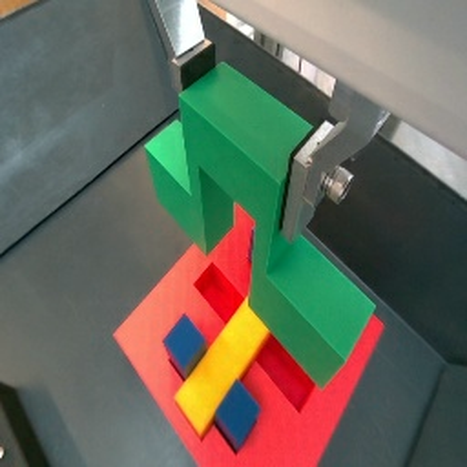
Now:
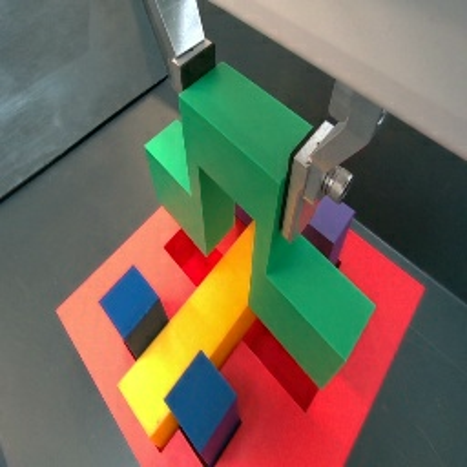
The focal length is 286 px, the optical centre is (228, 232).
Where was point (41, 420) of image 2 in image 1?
[99, 414]
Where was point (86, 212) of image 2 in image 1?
[117, 238]
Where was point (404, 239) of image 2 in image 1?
[373, 278]
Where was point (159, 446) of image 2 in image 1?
[200, 436]
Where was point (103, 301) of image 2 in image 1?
[165, 340]
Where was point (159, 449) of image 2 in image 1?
[201, 439]
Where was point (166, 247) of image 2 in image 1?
[196, 285]
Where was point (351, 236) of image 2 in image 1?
hidden
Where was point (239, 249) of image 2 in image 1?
hidden
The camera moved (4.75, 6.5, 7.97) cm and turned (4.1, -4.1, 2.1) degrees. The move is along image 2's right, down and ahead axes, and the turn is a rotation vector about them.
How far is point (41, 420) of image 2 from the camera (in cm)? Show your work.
Match in image 1: (99, 414)
Lens distortion: small, but non-square pixels can throw off triangulation
Depth by eye ~ 26.2 cm
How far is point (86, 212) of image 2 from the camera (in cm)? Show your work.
Match in image 1: (117, 238)
Lens distortion: small
Corrected for the turn = (117, 238) rotated by (-4.1, 4.1, -2.1) degrees = (140, 262)
Disparity in x = 140 - 86 = 54 px
Pixels from centre = 140 - 228 = -88 px
Depth = (focal length * move right - pixels from centre * move ahead) / disparity = (286 * 4.75 - (-88) * 7.97) / 54 = (1358.5 - (-701.36)) / 54 = 2059.86 / 54 = 38.1 cm
